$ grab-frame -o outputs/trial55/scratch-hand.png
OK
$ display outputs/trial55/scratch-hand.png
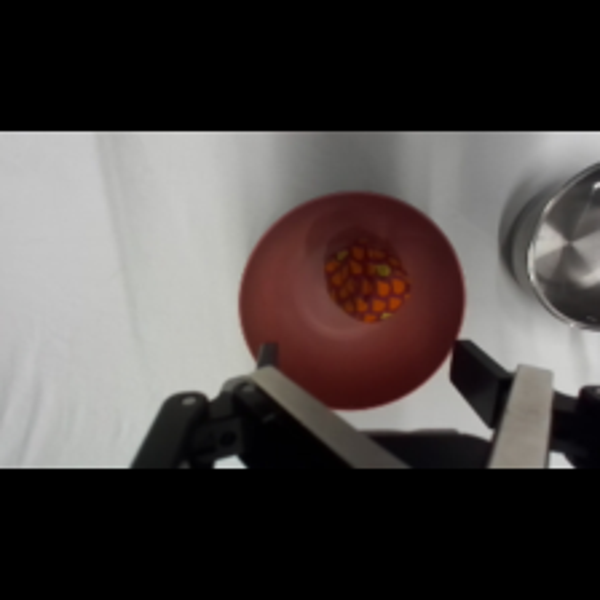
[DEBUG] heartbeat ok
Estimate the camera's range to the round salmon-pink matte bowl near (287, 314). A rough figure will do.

approximately 12 inches

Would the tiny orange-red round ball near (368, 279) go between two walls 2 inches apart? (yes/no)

no

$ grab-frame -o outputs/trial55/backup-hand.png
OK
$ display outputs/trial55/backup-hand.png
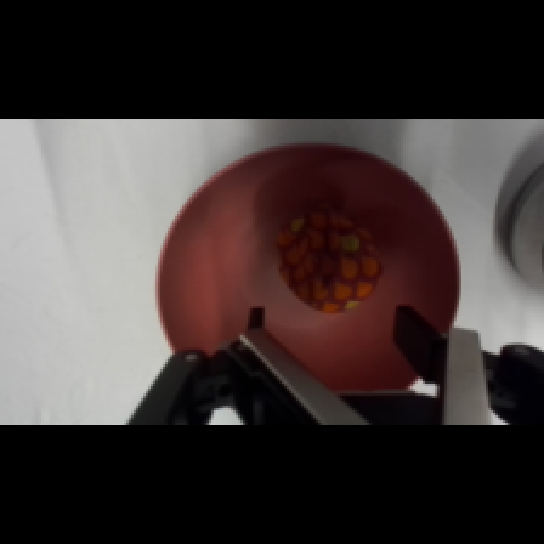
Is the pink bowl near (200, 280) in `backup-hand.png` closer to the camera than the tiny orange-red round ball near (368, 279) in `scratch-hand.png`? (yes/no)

yes

